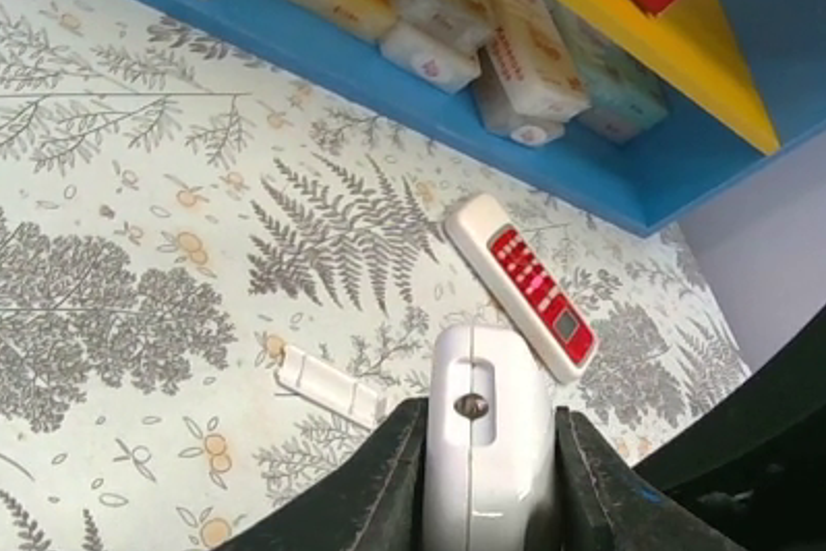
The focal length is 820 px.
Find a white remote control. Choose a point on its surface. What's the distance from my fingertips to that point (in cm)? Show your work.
Where the fingertips would meet: pixel (496, 427), depth ~ 14.9 cm
White remote control: pixel (481, 228), depth ~ 51.6 cm
Ahead = object depth - fingertip depth = 51.6 - 14.9 = 36.7 cm
Right of the fingertips ~ -1.3 cm
Down from the fingertips ~ -8.1 cm
Straight-line distance = sqrt(ahead**2 + right**2 + down**2) = sqrt(36.7**2 + (-1.3)**2 + (-8.1)**2) = 37.6 cm
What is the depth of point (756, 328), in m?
0.819
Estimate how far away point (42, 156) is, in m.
0.330
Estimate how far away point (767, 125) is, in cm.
64.0
